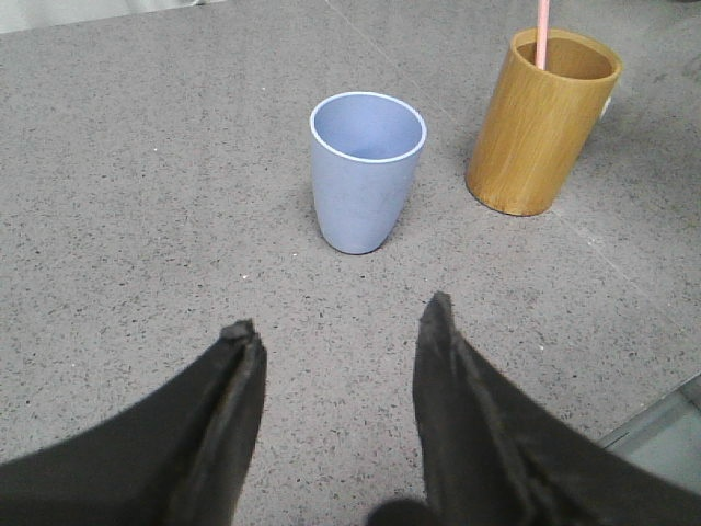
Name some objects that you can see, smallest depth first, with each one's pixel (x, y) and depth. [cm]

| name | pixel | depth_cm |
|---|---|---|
| brown cup | [538, 123] | 40.2 |
| light blue cup | [367, 146] | 41.3 |
| pink stick | [542, 23] | 41.7 |

